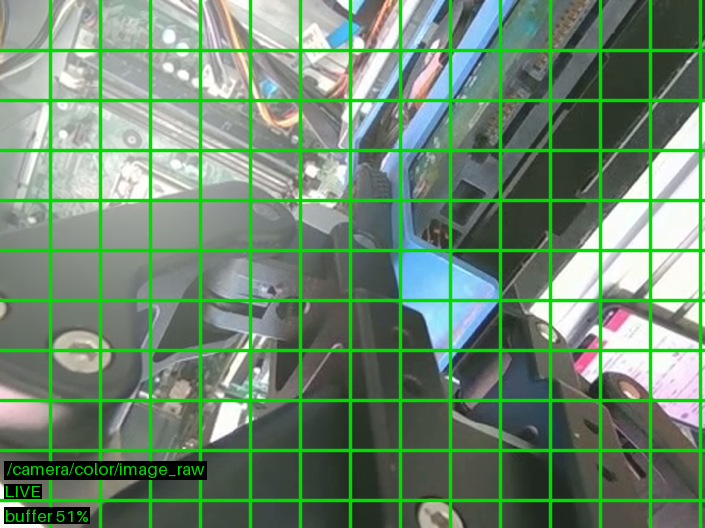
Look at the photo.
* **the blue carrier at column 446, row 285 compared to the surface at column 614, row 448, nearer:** the surface at column 614, row 448
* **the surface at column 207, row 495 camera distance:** 6.1 cm
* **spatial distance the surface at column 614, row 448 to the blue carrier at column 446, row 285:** 5.0 cm
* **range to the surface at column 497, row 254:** 14.7 cm
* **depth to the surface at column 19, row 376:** 6.1 cm
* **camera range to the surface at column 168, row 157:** 38.9 cm
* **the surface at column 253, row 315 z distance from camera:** 10.9 cm
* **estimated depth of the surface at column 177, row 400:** 45.3 cm
